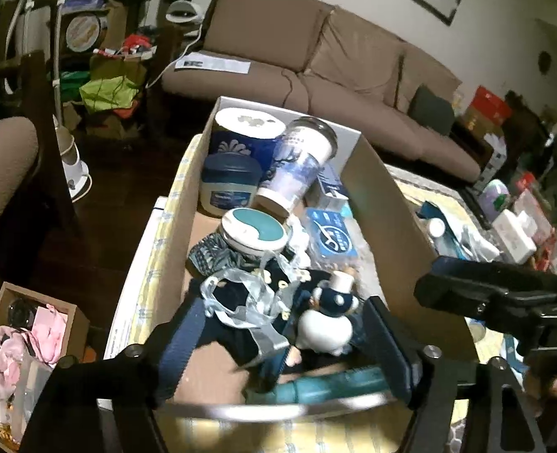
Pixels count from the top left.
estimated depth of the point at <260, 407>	4 inches
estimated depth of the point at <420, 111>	52 inches
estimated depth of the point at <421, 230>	10 inches
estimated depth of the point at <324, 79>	50 inches
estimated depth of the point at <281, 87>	36 inches
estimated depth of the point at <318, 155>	13 inches
